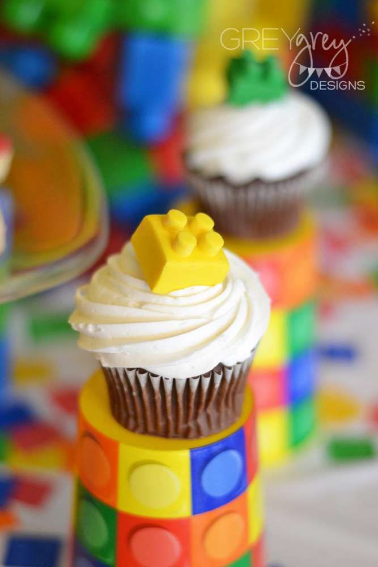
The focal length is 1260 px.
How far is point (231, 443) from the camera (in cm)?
44.7
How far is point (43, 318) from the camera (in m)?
0.723
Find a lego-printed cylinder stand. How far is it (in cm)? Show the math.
Location: (284, 340)
Edge pixels: (279, 462), (303, 214)
Size in pixels = sqrt((303 - 279)^2 + (462 - 214)^2) = 249 px
Real size ≈ 11.5 cm
Depth = focal length * real size / size in pixels = 1260 * 11.5 / 249 = 58.2 cm
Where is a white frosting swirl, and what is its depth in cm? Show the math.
Location: (170, 319)
Edge pixels: (71, 317), (267, 322)
Size in pixels = sqrt((267 - 71)^2 + (322 - 317)^2) = 196 px
Real size ≈ 6.7 cm
Depth = focal length * real size / size in pixels = 1260 * 6.7 / 196 = 43.1 cm
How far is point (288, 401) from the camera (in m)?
0.593
